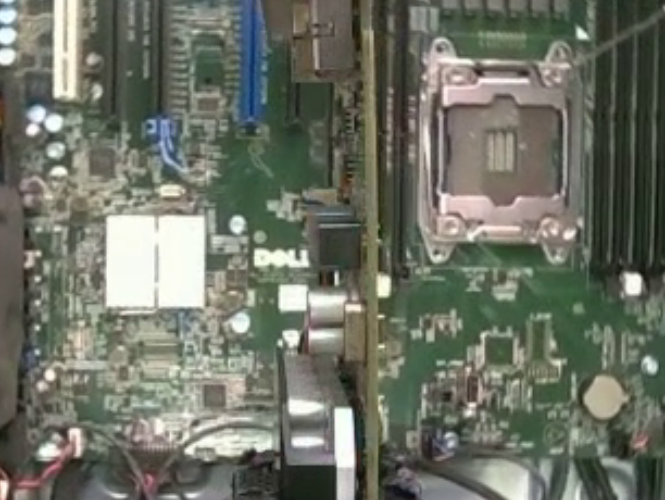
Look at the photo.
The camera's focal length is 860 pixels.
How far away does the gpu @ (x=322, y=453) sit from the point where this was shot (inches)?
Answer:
5 in
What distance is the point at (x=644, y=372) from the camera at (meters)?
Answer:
0.42 m
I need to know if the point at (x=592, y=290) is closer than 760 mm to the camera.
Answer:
yes
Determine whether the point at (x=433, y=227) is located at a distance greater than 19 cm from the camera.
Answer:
yes
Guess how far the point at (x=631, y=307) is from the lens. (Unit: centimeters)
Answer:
41 cm
